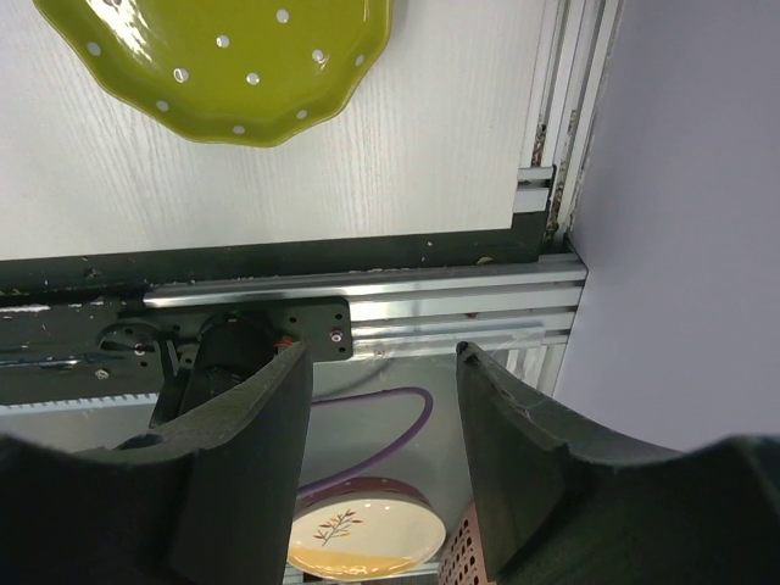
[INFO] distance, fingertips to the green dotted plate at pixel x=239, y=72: 9.1 inches
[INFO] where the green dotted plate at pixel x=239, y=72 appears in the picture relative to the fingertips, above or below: above
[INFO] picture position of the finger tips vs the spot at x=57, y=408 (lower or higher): higher
